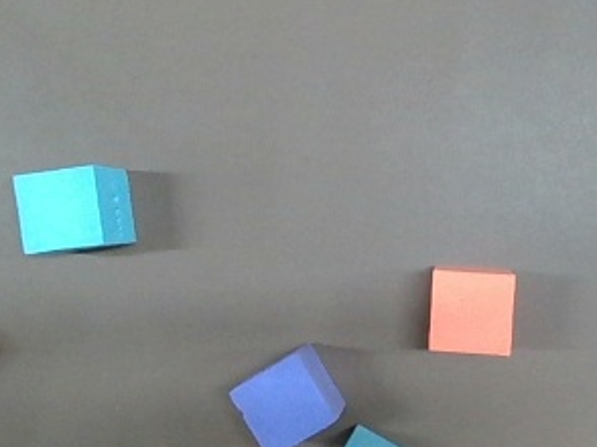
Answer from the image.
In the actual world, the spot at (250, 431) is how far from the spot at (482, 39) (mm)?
364 mm

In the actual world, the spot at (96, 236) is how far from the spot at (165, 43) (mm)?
165 mm

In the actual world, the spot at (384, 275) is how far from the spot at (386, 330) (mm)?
44 mm

